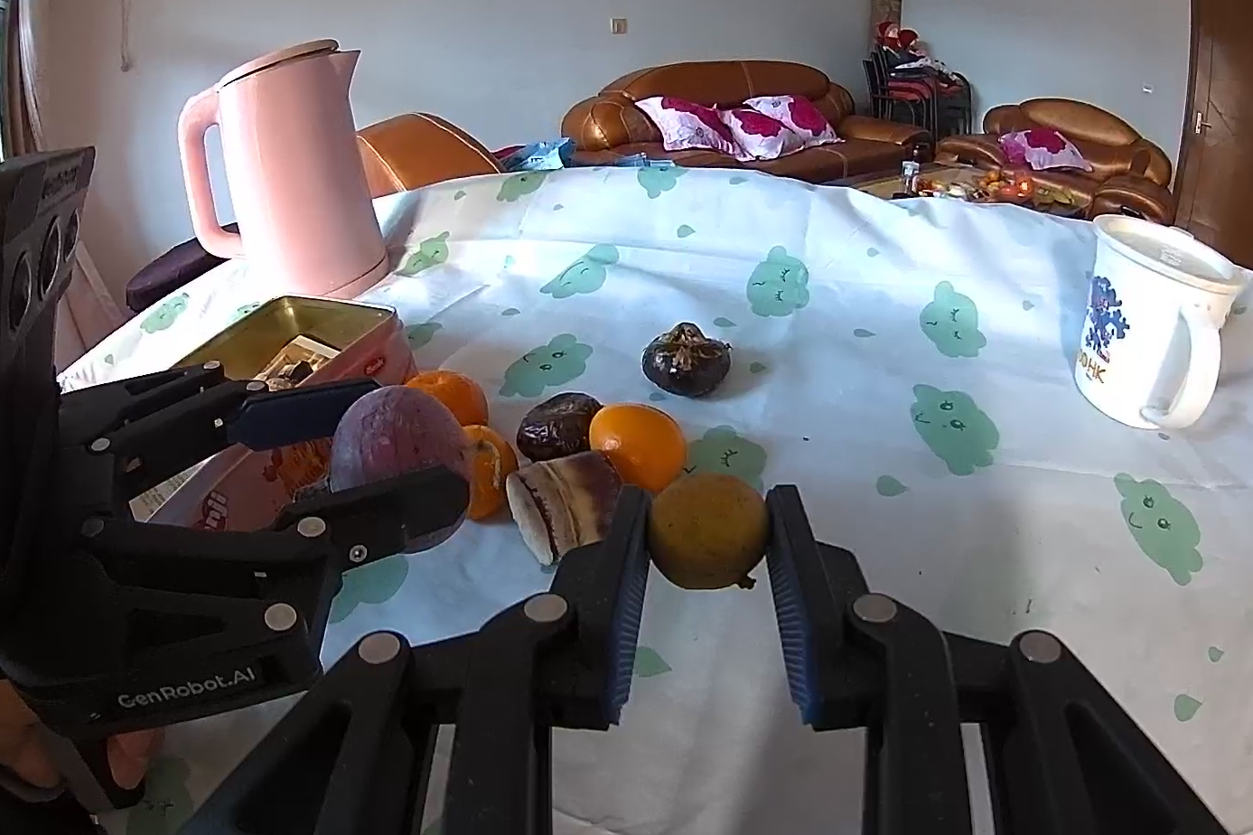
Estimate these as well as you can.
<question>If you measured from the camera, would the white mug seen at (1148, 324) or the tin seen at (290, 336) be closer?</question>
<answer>The white mug.</answer>
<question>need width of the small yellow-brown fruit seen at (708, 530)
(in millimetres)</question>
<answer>23 mm.</answer>
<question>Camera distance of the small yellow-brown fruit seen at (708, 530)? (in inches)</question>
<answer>4.0 in.</answer>
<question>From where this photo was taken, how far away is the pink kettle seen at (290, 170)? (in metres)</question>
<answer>0.339 m.</answer>
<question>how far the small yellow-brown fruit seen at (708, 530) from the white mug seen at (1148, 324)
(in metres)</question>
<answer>0.254 m.</answer>
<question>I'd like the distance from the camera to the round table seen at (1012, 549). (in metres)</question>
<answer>0.183 m.</answer>
